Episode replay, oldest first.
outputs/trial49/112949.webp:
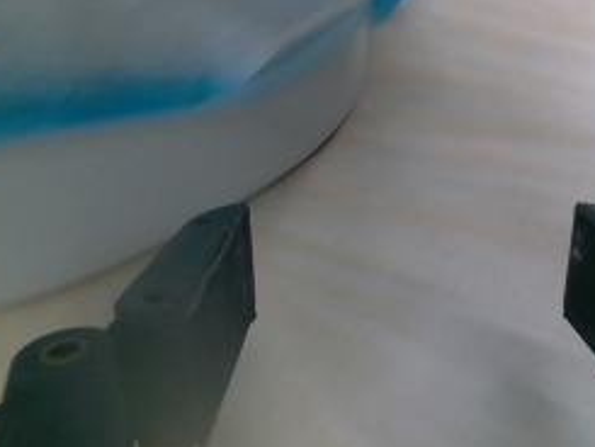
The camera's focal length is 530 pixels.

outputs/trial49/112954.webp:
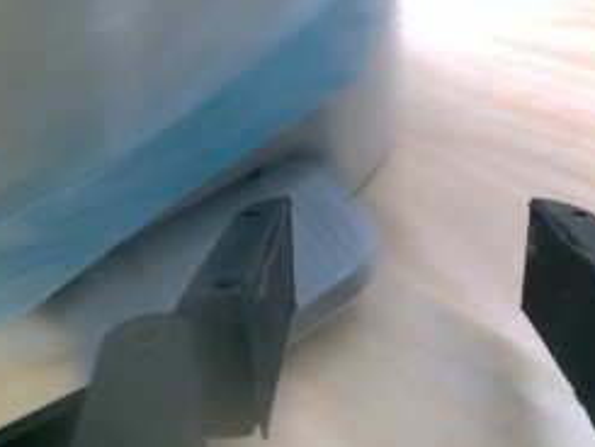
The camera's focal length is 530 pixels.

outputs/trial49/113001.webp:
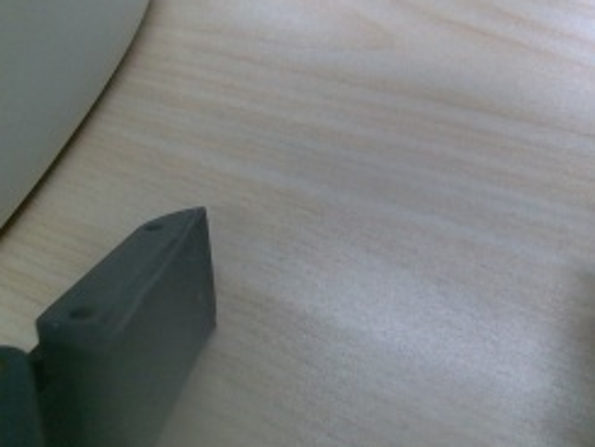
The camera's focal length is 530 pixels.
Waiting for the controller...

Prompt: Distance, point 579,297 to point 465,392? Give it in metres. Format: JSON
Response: {"estimate_m": 0.034}

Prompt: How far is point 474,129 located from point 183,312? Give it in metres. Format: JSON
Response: {"estimate_m": 0.089}

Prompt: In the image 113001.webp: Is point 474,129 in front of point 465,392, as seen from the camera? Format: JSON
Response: {"estimate": false}

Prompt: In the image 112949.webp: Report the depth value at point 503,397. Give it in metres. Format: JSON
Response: {"estimate_m": 0.133}

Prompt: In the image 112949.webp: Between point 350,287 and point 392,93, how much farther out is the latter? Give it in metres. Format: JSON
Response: {"estimate_m": 0.032}

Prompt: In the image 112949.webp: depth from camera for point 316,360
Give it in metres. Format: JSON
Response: {"estimate_m": 0.148}

